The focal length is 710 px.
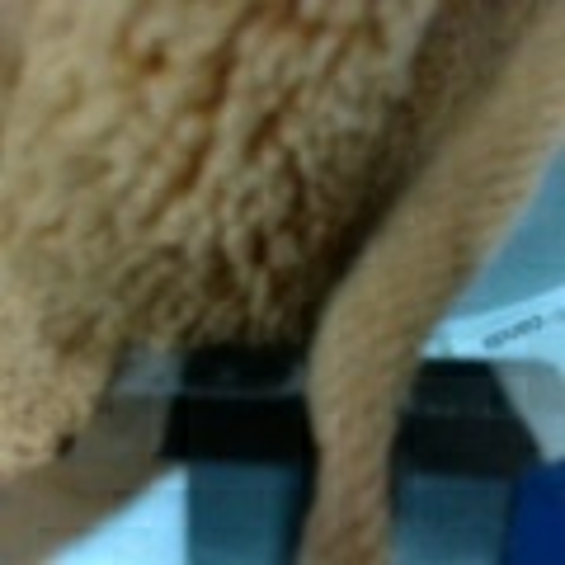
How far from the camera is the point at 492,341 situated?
255 mm

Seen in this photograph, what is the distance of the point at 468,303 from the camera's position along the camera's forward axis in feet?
0.456

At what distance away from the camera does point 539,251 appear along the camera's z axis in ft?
0.436

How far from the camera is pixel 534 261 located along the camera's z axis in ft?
0.440

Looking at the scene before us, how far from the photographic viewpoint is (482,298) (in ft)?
0.455
